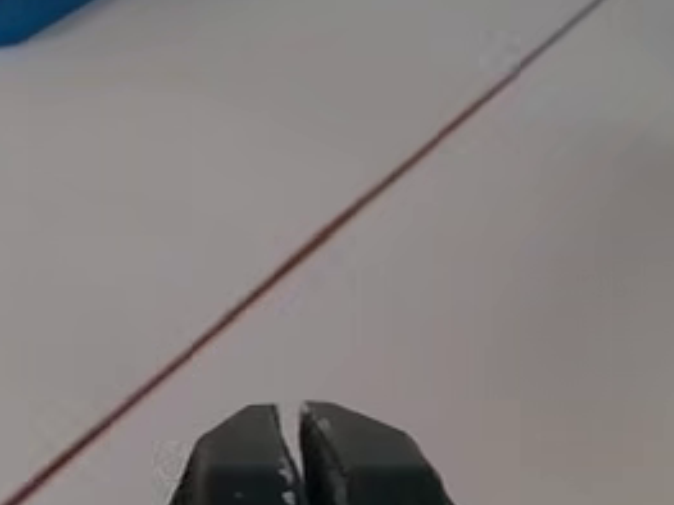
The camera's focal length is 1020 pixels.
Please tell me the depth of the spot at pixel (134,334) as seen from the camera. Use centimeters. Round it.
Approx. 20 cm
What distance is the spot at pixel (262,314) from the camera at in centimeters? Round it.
Approx. 21 cm
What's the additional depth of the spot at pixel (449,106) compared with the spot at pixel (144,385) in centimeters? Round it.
Approx. 9 cm
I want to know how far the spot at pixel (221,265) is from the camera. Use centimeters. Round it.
Approx. 22 cm
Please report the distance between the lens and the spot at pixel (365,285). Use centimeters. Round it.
Approx. 22 cm
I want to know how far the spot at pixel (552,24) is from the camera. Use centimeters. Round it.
Approx. 33 cm
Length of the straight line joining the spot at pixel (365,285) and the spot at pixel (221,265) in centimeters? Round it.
Approx. 3 cm
